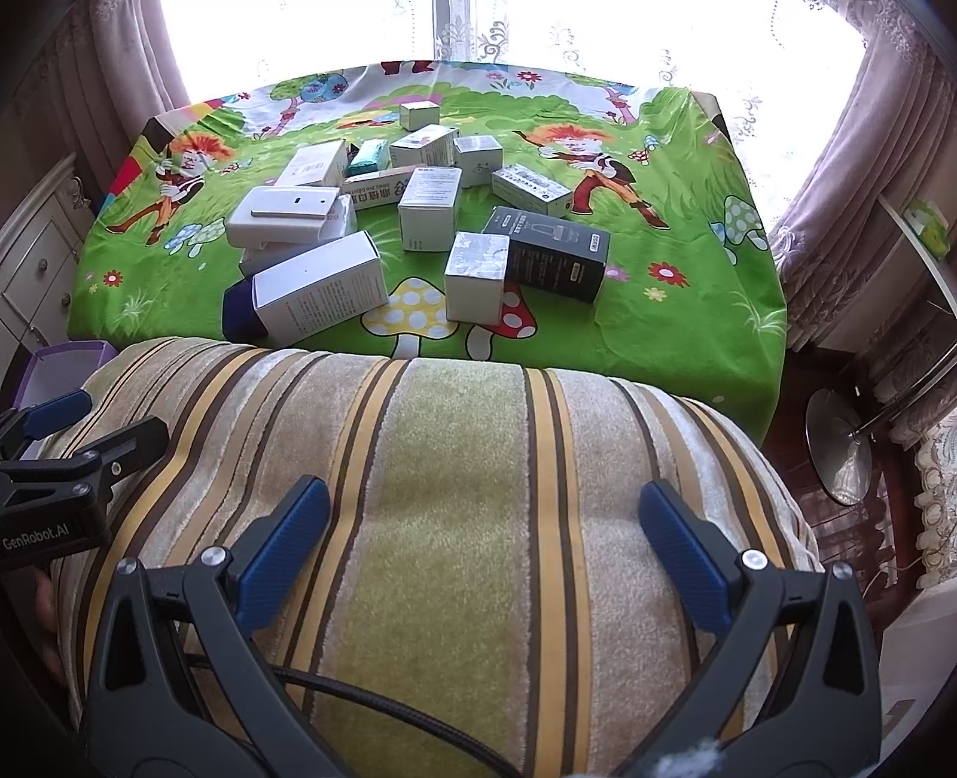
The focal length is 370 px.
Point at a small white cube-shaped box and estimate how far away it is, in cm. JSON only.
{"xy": [477, 266], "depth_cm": 20.2}
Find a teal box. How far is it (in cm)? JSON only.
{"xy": [370, 158], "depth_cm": 31.4}
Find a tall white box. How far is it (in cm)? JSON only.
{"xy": [430, 201], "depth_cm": 24.3}
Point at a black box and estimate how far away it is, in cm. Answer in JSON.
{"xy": [553, 255], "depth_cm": 22.3}
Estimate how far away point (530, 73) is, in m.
0.506
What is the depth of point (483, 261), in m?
0.204
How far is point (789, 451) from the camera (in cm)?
70.1
